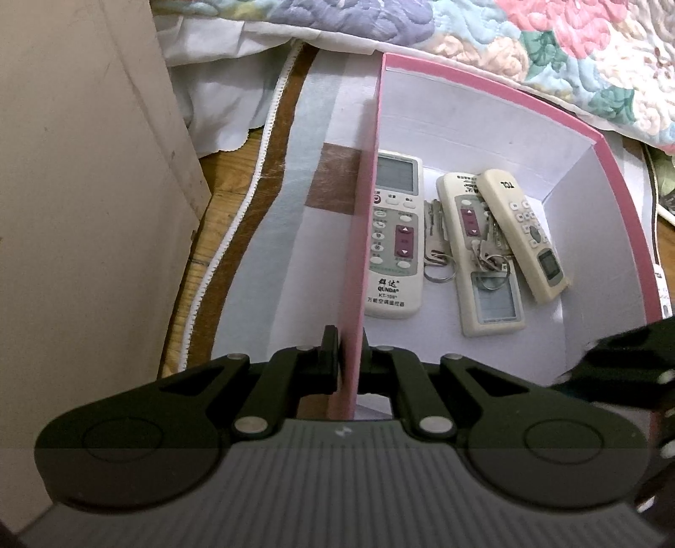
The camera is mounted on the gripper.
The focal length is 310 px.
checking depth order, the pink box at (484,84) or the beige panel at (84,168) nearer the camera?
The beige panel.
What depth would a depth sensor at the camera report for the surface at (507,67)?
About 8.1 inches.
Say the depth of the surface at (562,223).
About 9.6 inches.
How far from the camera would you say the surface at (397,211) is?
About 9.4 inches.
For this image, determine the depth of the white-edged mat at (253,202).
About 9.5 inches.
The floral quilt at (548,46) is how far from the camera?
About 7.6 inches.
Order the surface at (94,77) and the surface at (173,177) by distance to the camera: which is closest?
The surface at (94,77).
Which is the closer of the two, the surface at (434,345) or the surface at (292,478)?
The surface at (292,478).
